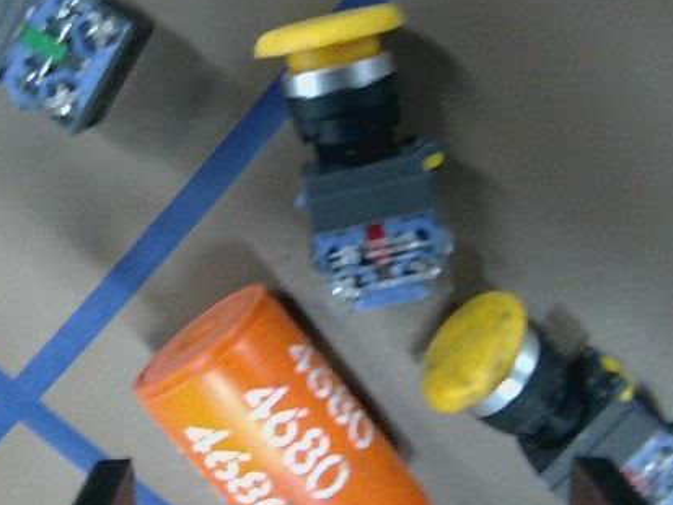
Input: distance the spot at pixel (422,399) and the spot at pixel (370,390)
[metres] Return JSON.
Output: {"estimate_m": 0.016}
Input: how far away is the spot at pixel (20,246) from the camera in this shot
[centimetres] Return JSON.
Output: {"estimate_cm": 22.2}
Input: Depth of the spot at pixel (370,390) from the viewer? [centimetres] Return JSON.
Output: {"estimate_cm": 23.6}
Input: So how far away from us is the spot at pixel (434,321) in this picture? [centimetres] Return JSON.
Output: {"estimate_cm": 23.1}
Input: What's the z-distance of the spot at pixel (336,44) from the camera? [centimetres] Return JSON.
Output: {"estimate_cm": 17.8}
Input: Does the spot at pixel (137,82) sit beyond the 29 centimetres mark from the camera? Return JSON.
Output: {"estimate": false}
